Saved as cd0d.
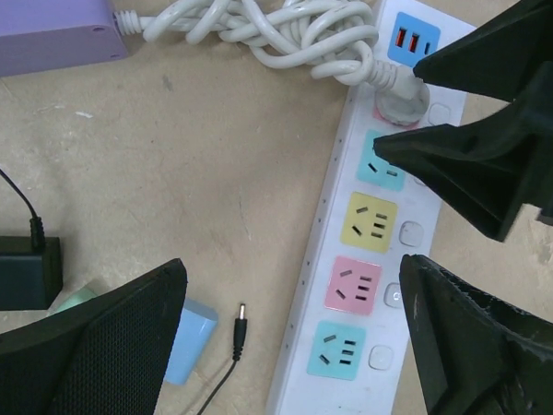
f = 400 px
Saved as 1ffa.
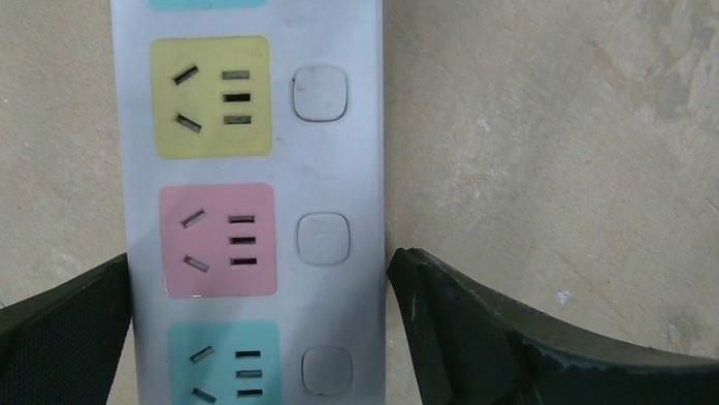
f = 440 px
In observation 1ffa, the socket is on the left.
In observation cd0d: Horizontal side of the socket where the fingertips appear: left
